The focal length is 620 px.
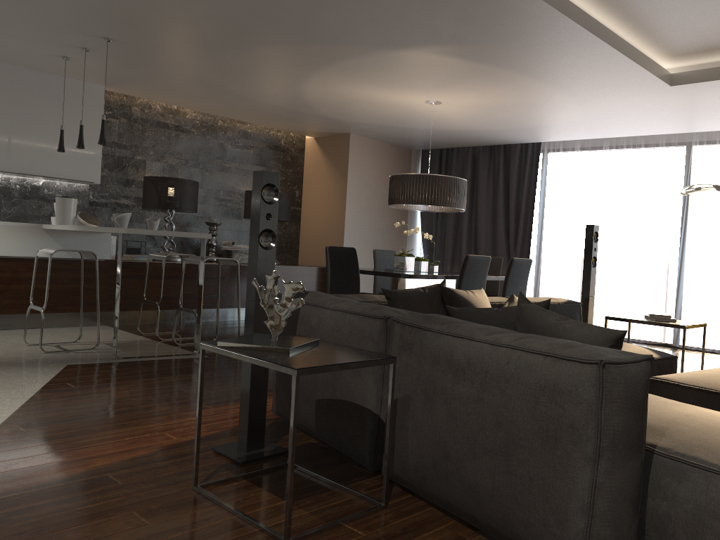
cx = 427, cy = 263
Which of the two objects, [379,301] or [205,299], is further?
[205,299]

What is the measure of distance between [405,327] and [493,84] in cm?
364

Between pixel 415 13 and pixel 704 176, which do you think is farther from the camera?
pixel 704 176

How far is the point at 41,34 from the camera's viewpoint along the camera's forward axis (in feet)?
16.2

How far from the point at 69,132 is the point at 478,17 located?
4.59m

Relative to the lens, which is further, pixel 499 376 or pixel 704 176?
pixel 704 176

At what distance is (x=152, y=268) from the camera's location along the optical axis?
6653 mm

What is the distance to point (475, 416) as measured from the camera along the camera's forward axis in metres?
2.06

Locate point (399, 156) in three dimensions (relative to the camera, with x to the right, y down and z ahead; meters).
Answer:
(-0.42, -1.59, 9.13)

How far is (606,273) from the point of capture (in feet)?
26.3

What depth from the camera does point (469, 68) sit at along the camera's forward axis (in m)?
5.12

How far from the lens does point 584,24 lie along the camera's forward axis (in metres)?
4.09

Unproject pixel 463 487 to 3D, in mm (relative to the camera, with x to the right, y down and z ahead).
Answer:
(118, 761, 2103)

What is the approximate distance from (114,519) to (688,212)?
690cm

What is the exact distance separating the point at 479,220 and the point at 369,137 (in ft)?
6.37

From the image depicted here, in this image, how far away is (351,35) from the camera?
14.8 feet

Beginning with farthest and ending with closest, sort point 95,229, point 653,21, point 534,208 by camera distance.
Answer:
point 534,208, point 95,229, point 653,21

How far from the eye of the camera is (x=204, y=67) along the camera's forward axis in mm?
5589

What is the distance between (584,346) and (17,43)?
5.56 meters

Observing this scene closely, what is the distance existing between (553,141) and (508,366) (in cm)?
695

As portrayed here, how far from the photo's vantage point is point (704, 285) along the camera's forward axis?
730cm

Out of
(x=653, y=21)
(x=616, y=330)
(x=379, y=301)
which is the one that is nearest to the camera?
(x=616, y=330)

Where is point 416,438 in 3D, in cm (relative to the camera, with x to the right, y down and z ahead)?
(-4, 65, 230)
